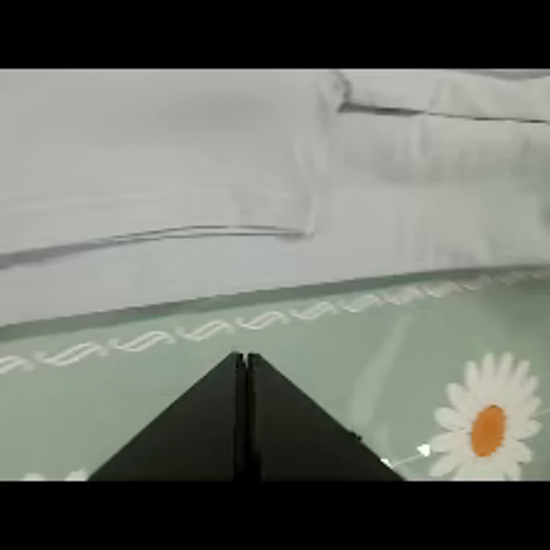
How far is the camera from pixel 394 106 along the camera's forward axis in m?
0.35

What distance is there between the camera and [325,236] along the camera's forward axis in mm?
343

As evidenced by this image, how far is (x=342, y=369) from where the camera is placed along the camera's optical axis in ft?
1.18

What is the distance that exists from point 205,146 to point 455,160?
0.18m

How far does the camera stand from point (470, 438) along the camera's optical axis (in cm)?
42.7

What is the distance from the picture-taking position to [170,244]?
29.8cm

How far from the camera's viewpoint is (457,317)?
1.331 feet

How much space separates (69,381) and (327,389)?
15.3 centimetres

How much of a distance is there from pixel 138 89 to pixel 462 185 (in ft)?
0.73

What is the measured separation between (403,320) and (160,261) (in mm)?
170

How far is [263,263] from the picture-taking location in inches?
12.83

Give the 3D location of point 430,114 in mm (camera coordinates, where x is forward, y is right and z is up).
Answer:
(371, 110, 107)

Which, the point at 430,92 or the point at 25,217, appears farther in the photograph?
the point at 430,92

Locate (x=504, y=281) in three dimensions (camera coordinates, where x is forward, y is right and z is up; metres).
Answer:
(0.425, 0.179, 0.002)

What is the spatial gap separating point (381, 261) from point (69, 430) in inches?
8.07

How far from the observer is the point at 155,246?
0.29 meters

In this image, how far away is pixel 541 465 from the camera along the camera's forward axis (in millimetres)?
472

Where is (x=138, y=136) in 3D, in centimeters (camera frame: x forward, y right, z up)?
(28.4, -5.7, 7.1)

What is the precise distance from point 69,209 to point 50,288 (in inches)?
1.47

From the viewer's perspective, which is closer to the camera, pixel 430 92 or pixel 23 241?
pixel 23 241
